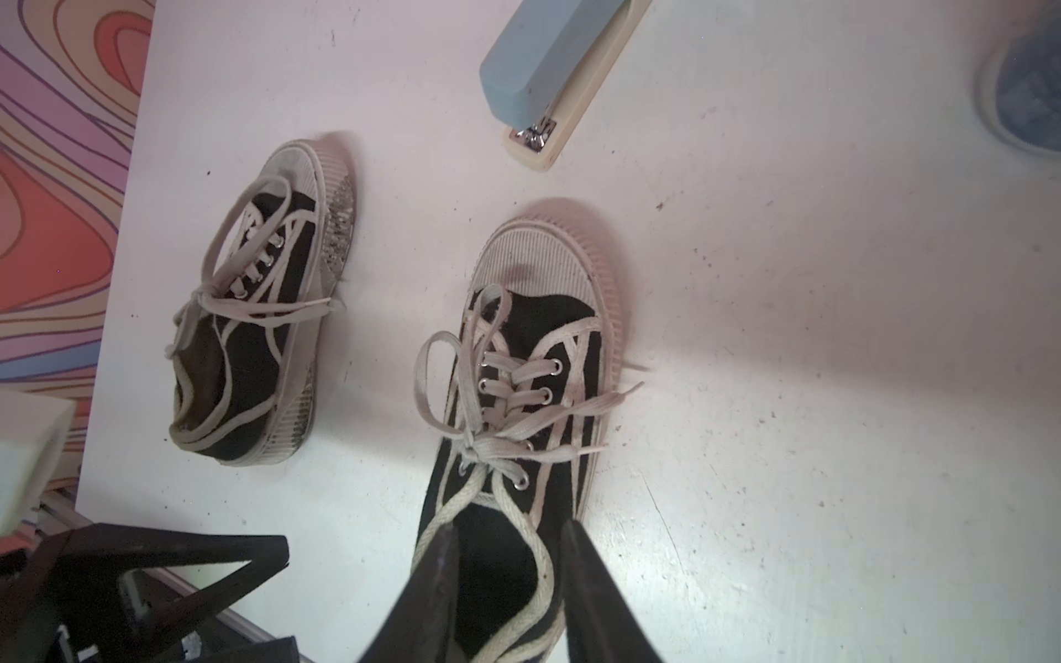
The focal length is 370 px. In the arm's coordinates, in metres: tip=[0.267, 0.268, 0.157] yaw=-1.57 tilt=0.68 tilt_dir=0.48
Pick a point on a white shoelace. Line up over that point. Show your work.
White shoelace: at (267, 314)
Where the gripper would land: (592, 455)
Error right in the image ~ -0.222 m
Error up in the image ~ 0.081 m
Image right, in the arm's axes = (cos(yaw), sin(yaw)) = (cos(-1.57), sin(-1.57)) = (0.001, -1.000)
Image up, in the arm's axes = (-sin(yaw), cos(yaw)) = (1.000, 0.001)
Move = error right * image right + error up * image up = -0.222 * (0.001, -1.000) + 0.081 * (1.000, 0.001) = (0.081, 0.222) m
Goal = tip + move = (0.267, 0.268) + (0.081, 0.222) = (0.348, 0.490) m
Distance to move = sqrt(0.081**2 + 0.222**2) = 0.236 m
Already lined up (within 0.02 m)? 0.236 >= 0.02, so no
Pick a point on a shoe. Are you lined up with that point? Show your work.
Shoe: at (241, 353)
Where the gripper would land: (592, 455)
Error right in the image ~ -0.232 m
Error up in the image ~ 0.055 m
Image right, in the arm's axes = (cos(yaw), sin(yaw)) = (cos(-1.57), sin(-1.57)) = (0.001, -1.000)
Image up, in the arm's axes = (-sin(yaw), cos(yaw)) = (1.000, 0.001)
Move = error right * image right + error up * image up = -0.232 * (0.001, -1.000) + 0.055 * (1.000, 0.001) = (0.055, 0.232) m
Goal = tip + move = (0.267, 0.268) + (0.055, 0.232) = (0.322, 0.500) m
Distance to move = sqrt(0.055**2 + 0.232**2) = 0.238 m
Lined up (within 0.02 m)? 0.238 >= 0.02, so no
